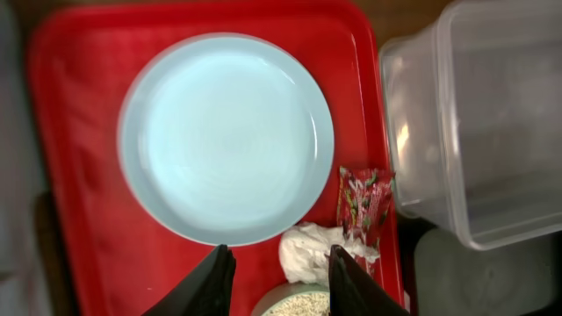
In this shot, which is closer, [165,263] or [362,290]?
[362,290]

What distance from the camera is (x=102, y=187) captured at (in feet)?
0.816

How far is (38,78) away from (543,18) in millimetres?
417

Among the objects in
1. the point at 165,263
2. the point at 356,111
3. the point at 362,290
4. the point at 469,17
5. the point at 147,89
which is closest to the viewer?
the point at 362,290

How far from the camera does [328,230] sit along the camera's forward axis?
27.2 centimetres

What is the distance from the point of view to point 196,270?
0.074 metres

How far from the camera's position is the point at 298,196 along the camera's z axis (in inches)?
11.00

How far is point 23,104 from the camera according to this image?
220 millimetres

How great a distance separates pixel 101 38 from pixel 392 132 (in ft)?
0.918

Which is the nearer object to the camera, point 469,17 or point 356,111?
point 469,17

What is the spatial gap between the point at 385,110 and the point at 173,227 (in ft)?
0.761

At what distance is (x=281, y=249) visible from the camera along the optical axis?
0.265 meters

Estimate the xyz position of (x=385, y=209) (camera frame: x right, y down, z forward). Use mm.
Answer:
(109, 52, 295)

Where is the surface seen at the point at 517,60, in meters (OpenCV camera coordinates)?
(0.279, -0.116, 0.332)

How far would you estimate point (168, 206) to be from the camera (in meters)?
0.256

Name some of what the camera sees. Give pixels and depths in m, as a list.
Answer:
- blue plate (226,136): 0.268 m

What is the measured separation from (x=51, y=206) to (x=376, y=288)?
0.894ft

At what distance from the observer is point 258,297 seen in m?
0.284
